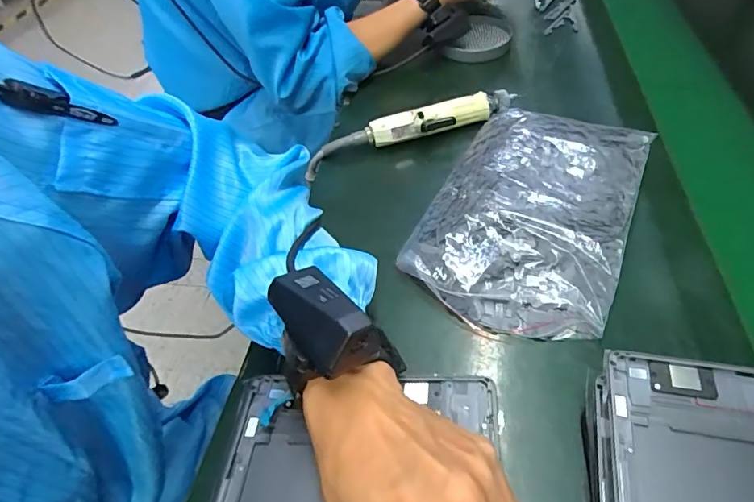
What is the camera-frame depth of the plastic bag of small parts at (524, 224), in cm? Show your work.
Edges: (548, 114), (493, 334)
True size parallel to the image plane ≈ 22.2 cm
Apparent size = √((548 − 493)² + (334 − 114)²) = 227 px
Focal length ≈ 450 px
Depth = focal length × true size / apparent size = 450 × 22.2 / 227 = 44.0 cm
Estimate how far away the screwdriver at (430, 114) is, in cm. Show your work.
Edges: (367, 136), (513, 98)
True size parallel to the image plane ≈ 18.0 cm
Apparent size = √((513 − 367)² + (136 − 98)²) = 151 px
Depth = focal length × true size / apparent size = 450 × 18.0 / 151 = 53.6 cm
